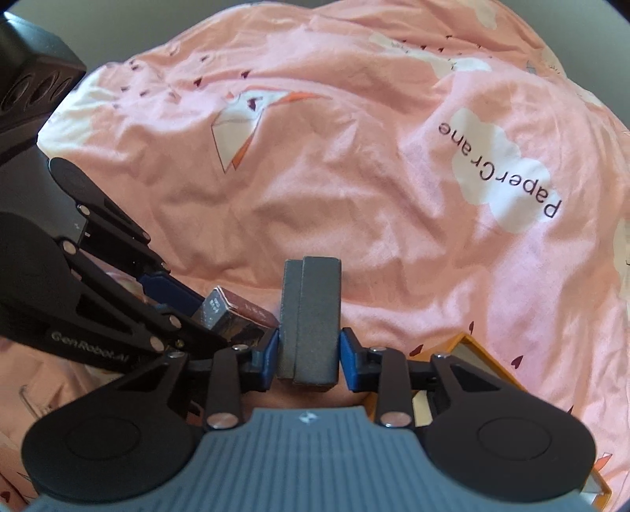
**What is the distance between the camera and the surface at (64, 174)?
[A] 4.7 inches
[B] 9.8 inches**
A

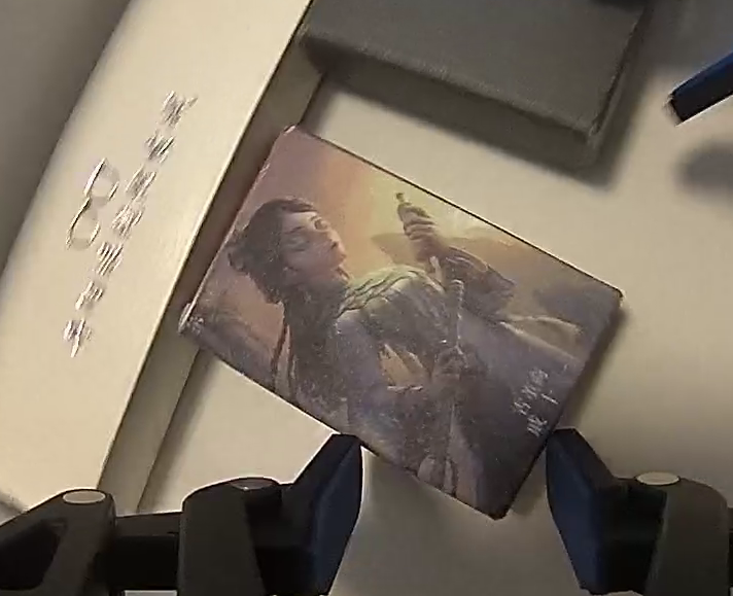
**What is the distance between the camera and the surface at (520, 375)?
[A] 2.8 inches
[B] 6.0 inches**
B

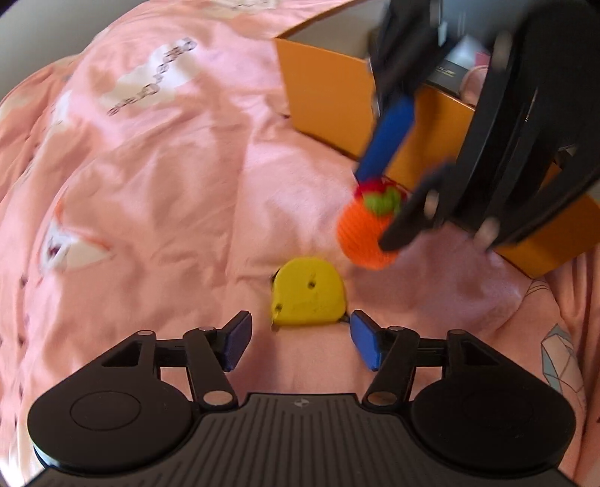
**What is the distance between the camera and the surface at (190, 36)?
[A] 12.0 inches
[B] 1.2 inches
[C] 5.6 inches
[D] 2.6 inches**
A

